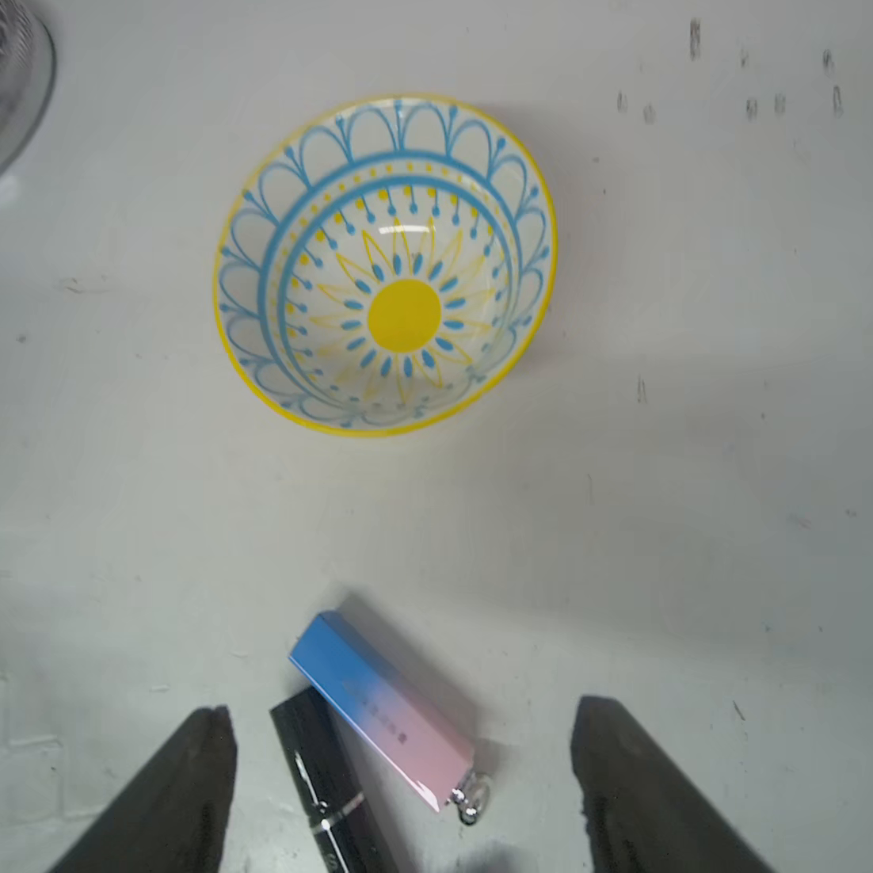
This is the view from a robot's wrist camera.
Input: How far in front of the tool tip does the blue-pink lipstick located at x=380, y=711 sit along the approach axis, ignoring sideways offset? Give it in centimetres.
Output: The blue-pink lipstick located at x=380, y=711 is 6.1cm ahead.
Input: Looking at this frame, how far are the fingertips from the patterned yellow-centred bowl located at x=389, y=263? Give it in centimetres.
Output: Close to 17.0cm.
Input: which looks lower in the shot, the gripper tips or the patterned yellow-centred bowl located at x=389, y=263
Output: In the shot, the gripper tips appear lower than the patterned yellow-centred bowl located at x=389, y=263.
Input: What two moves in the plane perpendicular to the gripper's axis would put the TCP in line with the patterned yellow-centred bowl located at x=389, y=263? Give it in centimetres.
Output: It's 0.1cm to the right and 4.4cm up.
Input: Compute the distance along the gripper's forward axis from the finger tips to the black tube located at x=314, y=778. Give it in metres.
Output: Estimated 0.051m.
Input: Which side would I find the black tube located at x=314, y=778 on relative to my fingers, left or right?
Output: Hmm, left.
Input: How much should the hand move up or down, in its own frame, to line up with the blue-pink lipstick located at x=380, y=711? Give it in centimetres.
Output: You'd move 7.8cm down.
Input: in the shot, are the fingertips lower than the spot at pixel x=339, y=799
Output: No.
